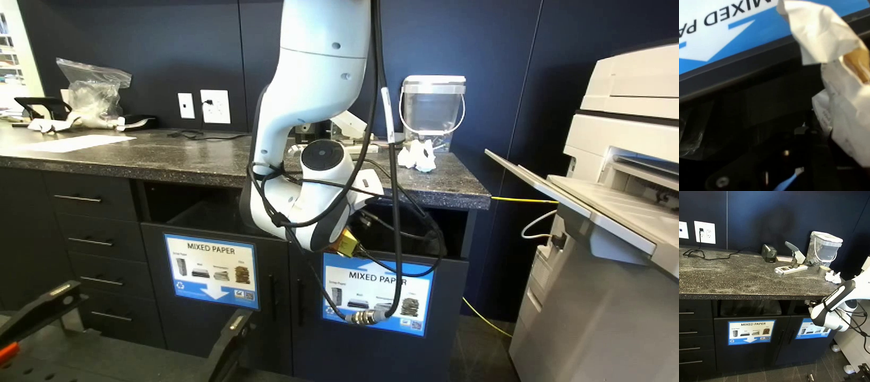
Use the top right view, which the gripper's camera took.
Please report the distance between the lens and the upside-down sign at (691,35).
19.5cm.
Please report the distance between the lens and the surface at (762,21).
17.4cm.
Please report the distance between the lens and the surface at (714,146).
40.3cm.
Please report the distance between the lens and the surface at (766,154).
10.2cm.
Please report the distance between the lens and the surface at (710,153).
40.0cm.
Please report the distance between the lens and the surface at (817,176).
7.9cm.
